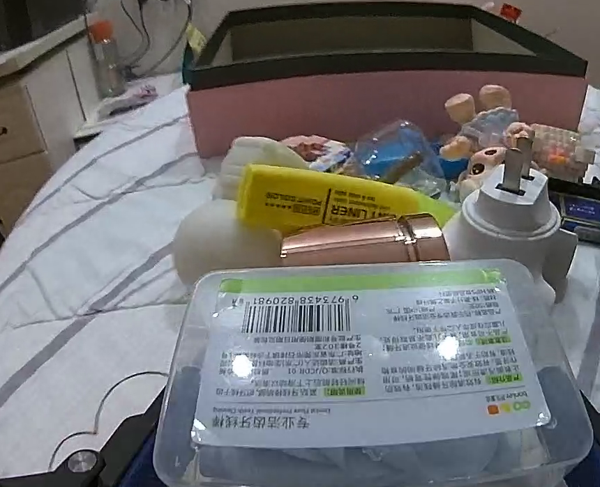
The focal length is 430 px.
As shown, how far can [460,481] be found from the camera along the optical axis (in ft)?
0.218

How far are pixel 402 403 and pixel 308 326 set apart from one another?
0.027m

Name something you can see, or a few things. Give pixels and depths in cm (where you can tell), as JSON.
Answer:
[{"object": "clear plastic box", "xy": [371, 351]}, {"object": "yellow carton", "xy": [308, 205], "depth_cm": 15.2}, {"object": "rose-gold tube", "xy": [371, 240], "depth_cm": 13.3}]

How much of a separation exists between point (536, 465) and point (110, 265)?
7.53 inches

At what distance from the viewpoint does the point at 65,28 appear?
3.176 feet

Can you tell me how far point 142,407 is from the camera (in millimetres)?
135

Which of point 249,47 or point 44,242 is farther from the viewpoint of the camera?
point 249,47

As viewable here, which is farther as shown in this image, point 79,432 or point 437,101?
point 437,101

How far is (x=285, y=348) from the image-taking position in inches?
3.55

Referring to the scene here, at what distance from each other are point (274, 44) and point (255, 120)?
218 millimetres

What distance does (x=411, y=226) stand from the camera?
0.446 ft

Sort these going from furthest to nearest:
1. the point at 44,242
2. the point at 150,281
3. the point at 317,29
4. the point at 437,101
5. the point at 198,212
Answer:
the point at 317,29 → the point at 437,101 → the point at 44,242 → the point at 150,281 → the point at 198,212

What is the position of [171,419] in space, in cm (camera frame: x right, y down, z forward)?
(-2.7, 3.5, 8.1)

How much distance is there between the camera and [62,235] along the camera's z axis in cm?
21.9

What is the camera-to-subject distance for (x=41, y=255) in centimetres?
20.7

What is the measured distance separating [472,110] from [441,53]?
64 millimetres

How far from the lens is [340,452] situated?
7.3cm

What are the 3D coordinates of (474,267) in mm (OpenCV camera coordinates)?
(43, 6, 100)
